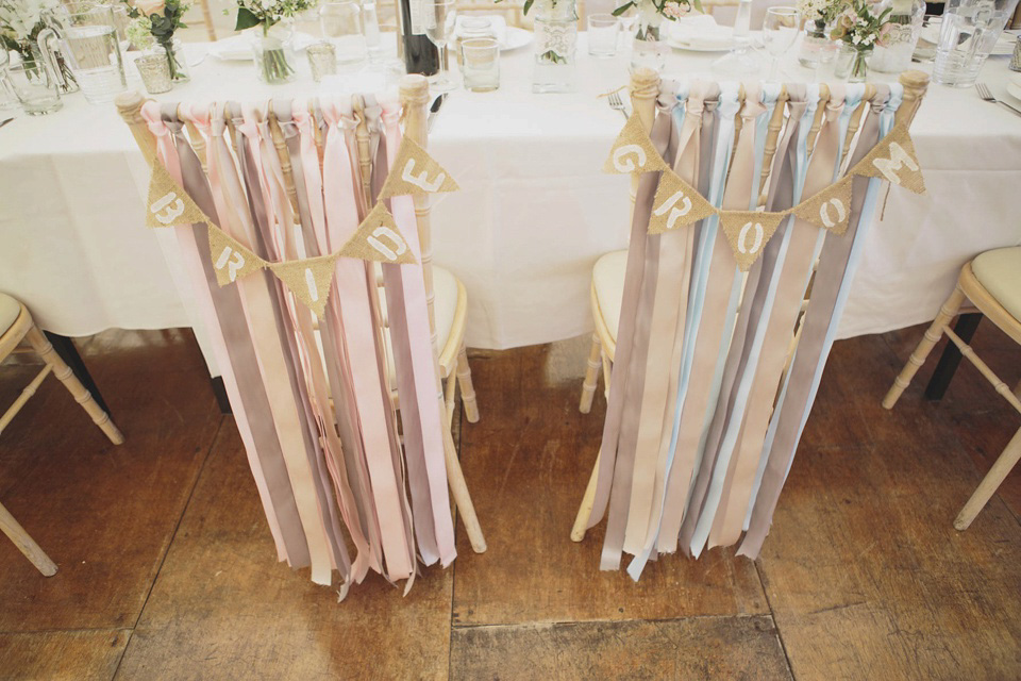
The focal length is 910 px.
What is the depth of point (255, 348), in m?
1.28
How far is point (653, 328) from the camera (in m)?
1.29
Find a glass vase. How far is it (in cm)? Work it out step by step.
Pixel: (274, 53)
Edges: (272, 83), (278, 23)
Size in pixels = sqrt((278 - 272)**2 + (83 - 23)**2) = 60 px
Real size ~ 11.0 cm
Distance = focal length * real size / size in pixels = 910 * 11.0 / 60 = 166.8 cm
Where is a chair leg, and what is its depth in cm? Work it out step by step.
Pixel: (924, 347)
Edges: (885, 408), (961, 291)
Size in pixels = sqrt((961 - 885)**2 + (408 - 291)**2) = 140 px
Real size ~ 28.1 cm
Distance = focal length * real size / size in pixels = 910 * 28.1 / 140 = 182.7 cm
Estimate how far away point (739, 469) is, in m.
1.48
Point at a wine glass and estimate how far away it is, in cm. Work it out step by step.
Pixel: (780, 33)
Edges: (770, 79), (784, 7)
Size in pixels = sqrt((784 - 770)**2 + (79 - 7)**2) = 73 px
Real size ~ 14.9 cm
Distance = focal length * real size / size in pixels = 910 * 14.9 / 73 = 185.7 cm
